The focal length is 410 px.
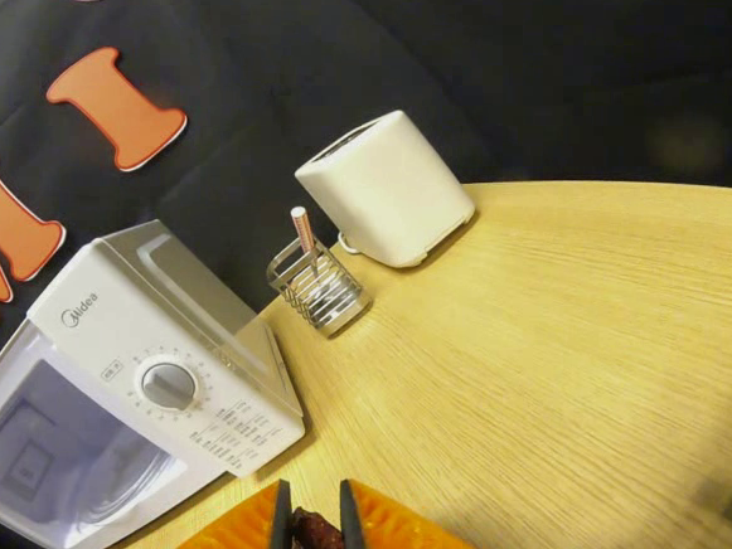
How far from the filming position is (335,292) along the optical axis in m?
0.470

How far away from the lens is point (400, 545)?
0.087 m

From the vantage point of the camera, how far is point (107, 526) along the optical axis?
30.7 centimetres

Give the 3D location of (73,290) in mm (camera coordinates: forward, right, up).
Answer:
(224, -199, -8)

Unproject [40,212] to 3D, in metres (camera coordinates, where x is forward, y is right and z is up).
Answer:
(0.574, -0.605, 0.154)

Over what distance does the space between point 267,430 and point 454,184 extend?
0.351 m

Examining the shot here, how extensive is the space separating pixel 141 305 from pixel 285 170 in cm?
57.3

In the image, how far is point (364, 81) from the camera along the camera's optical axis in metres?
0.779

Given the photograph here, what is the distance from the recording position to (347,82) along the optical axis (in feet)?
2.516

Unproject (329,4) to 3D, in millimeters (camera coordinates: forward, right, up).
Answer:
(715, -48, 696)

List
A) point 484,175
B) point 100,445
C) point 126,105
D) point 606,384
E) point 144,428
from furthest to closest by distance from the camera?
point 484,175
point 126,105
point 100,445
point 144,428
point 606,384

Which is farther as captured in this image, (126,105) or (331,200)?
(126,105)

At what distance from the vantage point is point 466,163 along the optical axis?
0.905 m

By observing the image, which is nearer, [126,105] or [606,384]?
[606,384]

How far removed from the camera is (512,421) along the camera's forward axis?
0.751 feet

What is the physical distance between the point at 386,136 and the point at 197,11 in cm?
63.1

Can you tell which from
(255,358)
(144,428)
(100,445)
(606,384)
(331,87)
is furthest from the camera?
(331,87)

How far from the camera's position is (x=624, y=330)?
227 mm

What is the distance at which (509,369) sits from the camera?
0.269 m

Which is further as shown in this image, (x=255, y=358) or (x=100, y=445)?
(x=100, y=445)

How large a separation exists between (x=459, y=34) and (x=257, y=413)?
2.808 ft

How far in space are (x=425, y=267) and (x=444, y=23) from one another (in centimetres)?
64.0

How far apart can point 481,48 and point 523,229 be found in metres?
0.558
